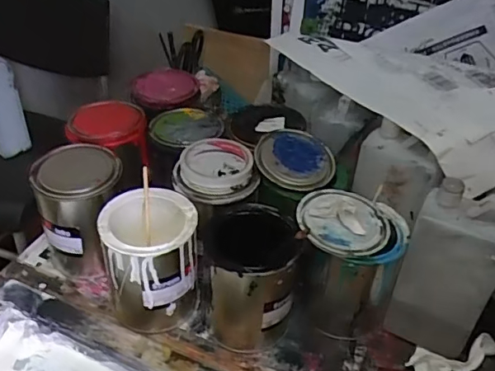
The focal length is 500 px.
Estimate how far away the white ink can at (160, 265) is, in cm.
60.8
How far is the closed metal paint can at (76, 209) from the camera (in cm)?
66.9
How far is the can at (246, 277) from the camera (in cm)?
59.2
